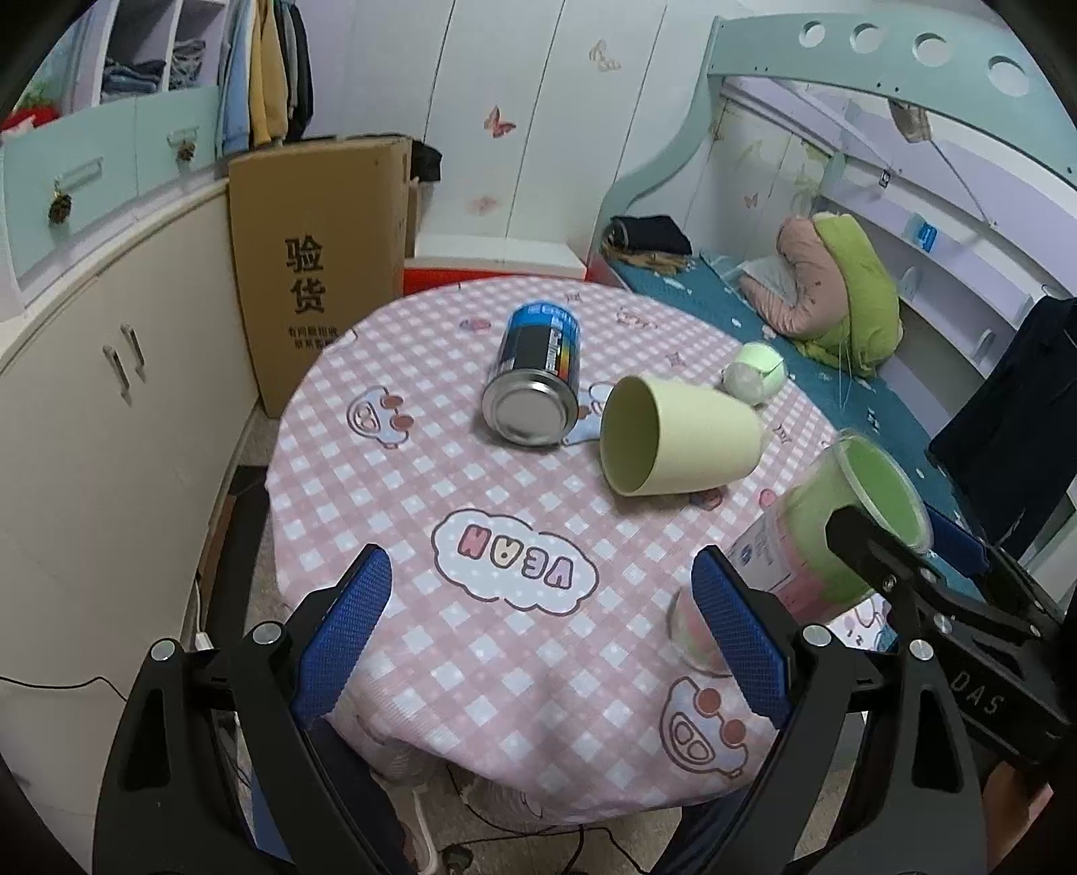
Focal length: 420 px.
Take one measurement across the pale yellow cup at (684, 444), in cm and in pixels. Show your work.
Real span ≈ 7.4 cm
Edges: (684, 381), (684, 494)
Span in the image = 494 − 381 = 113 px
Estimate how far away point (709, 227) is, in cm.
168.7
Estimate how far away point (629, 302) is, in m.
0.53
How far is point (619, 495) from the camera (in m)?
0.28
